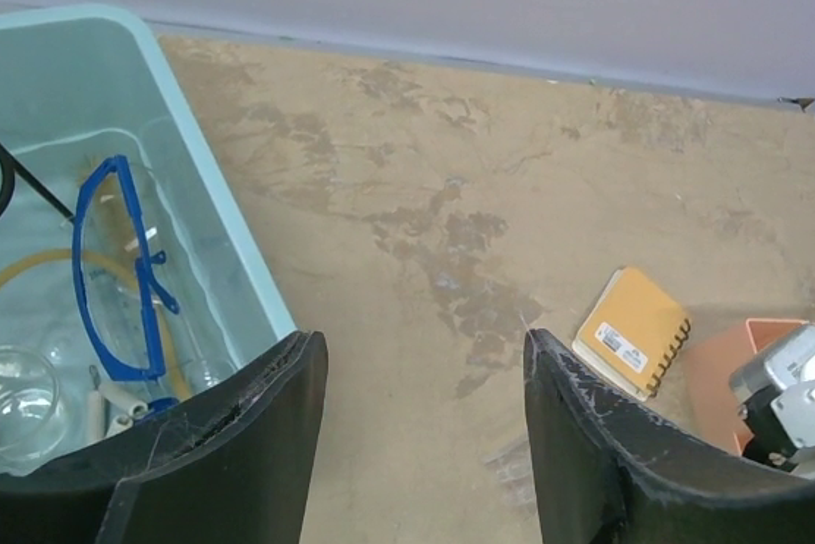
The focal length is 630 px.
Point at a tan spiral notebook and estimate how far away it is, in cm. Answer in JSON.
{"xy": [631, 340], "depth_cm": 55.5}
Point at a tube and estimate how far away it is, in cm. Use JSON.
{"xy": [60, 254], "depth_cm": 40.5}
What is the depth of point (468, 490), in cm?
46.0
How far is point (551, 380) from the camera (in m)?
0.111
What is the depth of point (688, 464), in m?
0.073
